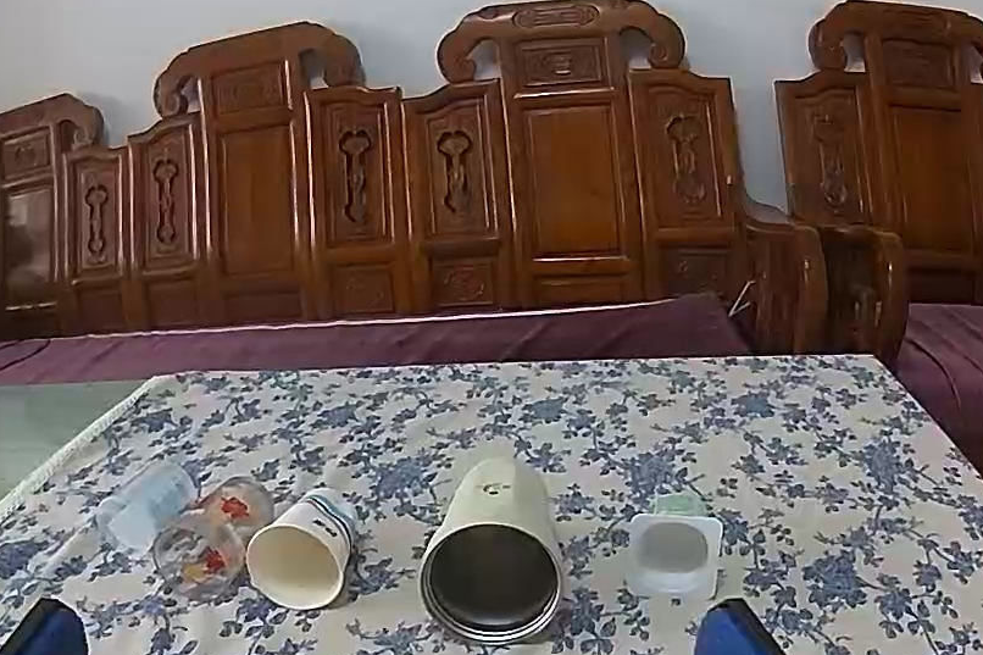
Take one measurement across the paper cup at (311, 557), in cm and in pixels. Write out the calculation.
True span: about 7.0 cm
Opposite edges: (279, 517), (339, 592)
Span in the image = sqrt((339 - 279)^2 + (592 - 517)^2) = 96 px
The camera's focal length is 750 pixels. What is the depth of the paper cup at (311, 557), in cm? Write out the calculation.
Depth = focal length * true span / span in the image = 750 * 7.0 / 96 = 54.7 cm
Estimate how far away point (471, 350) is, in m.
1.337
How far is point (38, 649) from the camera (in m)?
0.097
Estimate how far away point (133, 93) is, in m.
1.744
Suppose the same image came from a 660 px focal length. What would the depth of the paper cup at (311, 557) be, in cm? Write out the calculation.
Depth = focal length * true span / span in the image = 660 * 7.0 / 96 = 48.1 cm
